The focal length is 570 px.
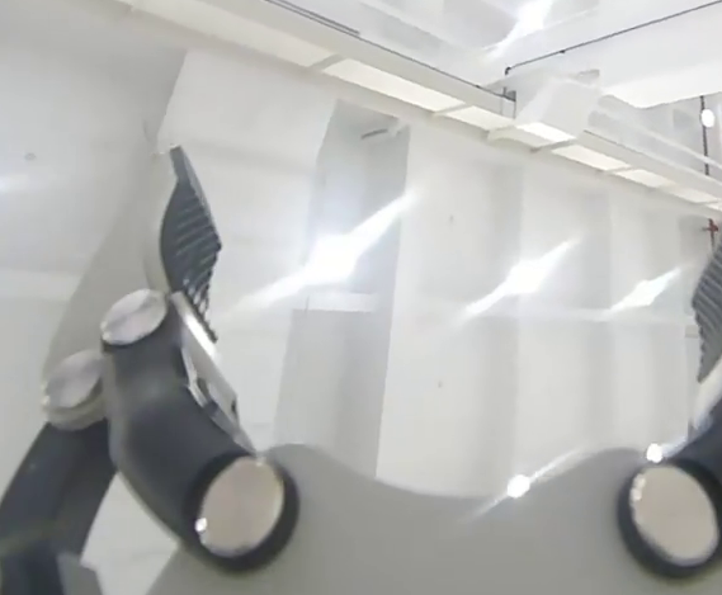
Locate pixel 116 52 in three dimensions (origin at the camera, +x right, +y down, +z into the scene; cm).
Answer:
(-193.6, -192.8, 446.5)

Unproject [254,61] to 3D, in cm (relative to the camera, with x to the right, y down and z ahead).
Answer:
(-97.7, -209.0, 491.2)

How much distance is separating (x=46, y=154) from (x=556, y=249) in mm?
4729

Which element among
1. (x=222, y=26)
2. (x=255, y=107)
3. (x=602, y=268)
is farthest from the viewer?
(x=602, y=268)

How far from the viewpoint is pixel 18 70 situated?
4191mm

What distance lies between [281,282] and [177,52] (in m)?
2.179

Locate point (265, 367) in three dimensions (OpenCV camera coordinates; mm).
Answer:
(-758, 491, 5458)

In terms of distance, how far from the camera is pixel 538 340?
5909 millimetres

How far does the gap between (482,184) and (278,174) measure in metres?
2.081

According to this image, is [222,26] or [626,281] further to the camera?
[626,281]

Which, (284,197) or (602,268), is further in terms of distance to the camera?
(602,268)

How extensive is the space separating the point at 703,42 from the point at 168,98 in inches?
184.06

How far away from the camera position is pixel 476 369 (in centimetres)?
571.1

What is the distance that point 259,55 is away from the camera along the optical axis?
4.904 meters

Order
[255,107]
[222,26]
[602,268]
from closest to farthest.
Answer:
1. [222,26]
2. [255,107]
3. [602,268]

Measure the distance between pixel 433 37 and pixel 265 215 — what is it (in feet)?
7.621

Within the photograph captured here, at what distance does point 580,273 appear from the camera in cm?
617.6

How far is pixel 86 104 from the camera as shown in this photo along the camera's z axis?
4.499 m

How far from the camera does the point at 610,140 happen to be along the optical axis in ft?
18.944

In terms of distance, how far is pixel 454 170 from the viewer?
566.6 centimetres

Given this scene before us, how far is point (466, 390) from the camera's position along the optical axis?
5.663m

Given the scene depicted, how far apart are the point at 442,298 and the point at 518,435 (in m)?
1.463
